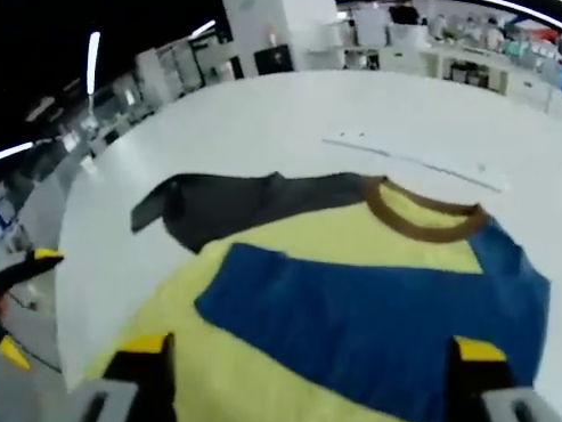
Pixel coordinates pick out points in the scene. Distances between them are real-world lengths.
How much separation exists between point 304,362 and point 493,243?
0.20 meters

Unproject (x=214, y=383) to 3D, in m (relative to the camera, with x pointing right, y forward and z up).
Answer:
(-0.057, 0.149, -0.135)

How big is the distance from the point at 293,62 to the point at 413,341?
275.5 cm

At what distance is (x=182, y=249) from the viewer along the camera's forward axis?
0.926 feet

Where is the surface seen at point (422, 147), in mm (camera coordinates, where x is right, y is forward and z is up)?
(213, 312, 101)

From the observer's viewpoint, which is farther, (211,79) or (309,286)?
(211,79)

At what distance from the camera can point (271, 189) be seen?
315 mm

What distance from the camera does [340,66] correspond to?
2.49 m

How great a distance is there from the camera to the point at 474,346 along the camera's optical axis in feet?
0.21

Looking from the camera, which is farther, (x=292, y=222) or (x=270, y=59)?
(x=270, y=59)

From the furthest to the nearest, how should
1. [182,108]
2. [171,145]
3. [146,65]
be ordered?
[146,65] > [182,108] > [171,145]

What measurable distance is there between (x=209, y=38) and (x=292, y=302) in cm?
638.0

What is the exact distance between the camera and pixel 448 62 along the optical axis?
2961 mm

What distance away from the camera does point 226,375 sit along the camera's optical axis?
0.503ft

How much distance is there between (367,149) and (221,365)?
0.34 m

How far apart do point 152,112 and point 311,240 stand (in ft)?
19.59

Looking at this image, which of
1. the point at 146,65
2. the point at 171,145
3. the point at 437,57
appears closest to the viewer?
the point at 171,145

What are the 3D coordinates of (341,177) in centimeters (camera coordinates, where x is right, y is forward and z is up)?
(7.6, 29.5, 4.3)

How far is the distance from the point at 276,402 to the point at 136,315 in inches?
7.28

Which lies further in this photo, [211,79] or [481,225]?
[211,79]

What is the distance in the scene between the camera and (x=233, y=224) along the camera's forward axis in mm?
285

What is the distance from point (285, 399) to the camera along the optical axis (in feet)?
0.43

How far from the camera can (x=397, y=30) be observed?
4.843 ft
